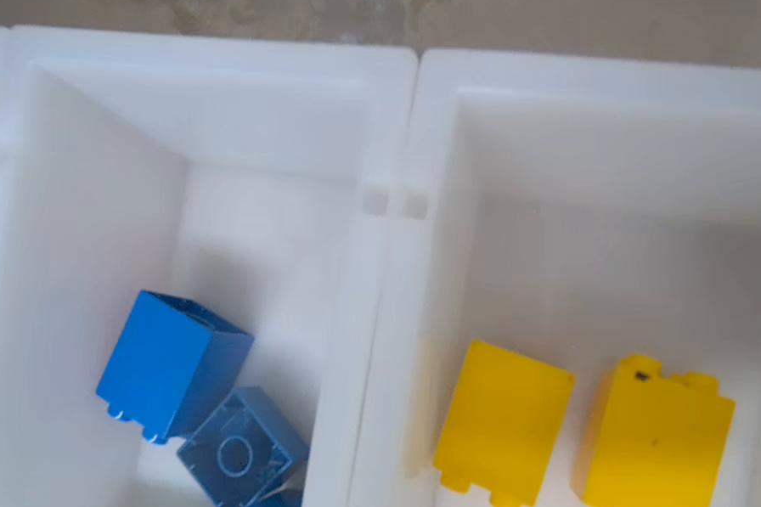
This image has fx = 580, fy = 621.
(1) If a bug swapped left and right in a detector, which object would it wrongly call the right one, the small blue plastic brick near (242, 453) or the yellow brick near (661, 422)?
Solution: the small blue plastic brick
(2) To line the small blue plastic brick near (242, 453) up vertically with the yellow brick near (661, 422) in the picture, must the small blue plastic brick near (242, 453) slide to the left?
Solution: no
